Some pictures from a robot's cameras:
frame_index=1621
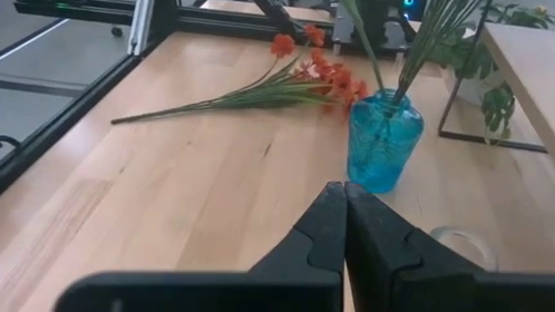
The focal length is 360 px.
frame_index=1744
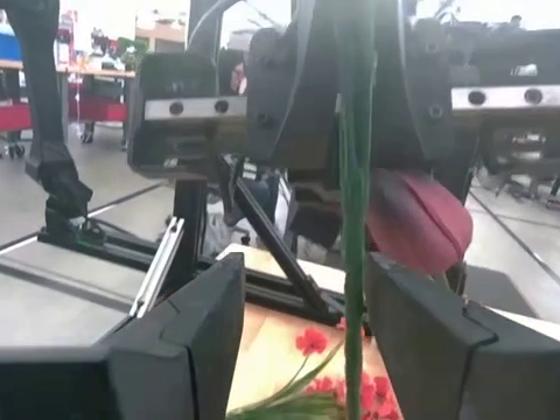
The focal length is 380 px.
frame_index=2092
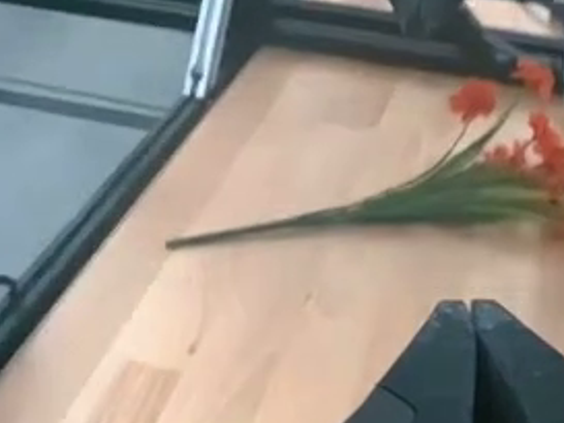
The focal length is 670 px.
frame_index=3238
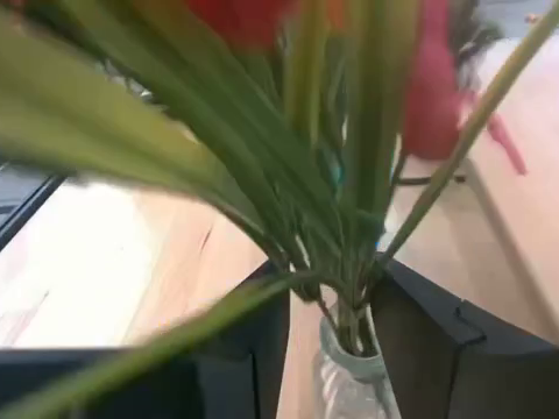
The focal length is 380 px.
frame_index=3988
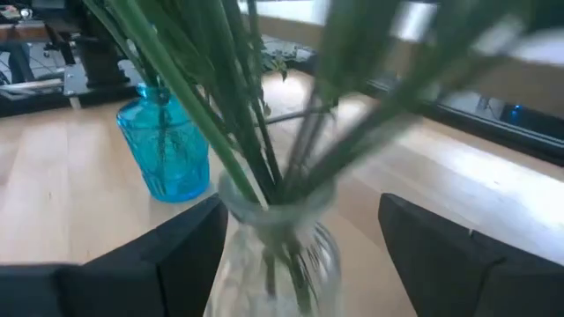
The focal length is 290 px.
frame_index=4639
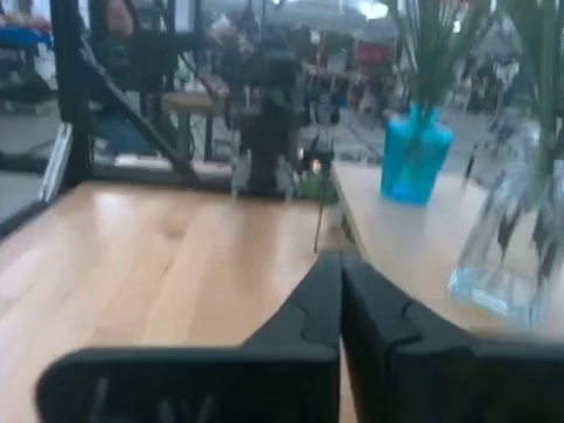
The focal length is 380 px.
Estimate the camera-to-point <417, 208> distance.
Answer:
About 39.1 cm.
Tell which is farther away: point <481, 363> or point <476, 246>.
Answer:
Point <476, 246>.
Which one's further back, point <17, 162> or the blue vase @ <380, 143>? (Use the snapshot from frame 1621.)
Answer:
Point <17, 162>.
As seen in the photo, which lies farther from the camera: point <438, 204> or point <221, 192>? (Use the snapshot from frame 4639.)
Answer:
Point <221, 192>.
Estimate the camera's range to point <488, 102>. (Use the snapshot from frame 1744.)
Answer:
About 15.0 cm.
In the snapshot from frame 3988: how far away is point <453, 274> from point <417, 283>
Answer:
About 1.7 cm.
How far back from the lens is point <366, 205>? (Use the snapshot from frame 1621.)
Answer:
About 8.7 cm.
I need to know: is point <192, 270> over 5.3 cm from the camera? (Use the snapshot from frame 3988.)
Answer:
Yes.
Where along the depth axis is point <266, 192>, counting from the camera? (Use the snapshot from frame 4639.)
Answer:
About 76.9 cm.
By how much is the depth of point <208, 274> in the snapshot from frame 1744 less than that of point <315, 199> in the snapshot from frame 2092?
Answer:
39.4 cm.
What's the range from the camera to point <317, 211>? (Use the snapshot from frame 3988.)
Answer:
About 9.4 cm.
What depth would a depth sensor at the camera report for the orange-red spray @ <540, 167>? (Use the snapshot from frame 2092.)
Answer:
About 45.3 cm.
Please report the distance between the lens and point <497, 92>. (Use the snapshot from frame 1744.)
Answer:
About 15.0 cm.
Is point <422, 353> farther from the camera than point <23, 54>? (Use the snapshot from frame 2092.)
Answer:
No.
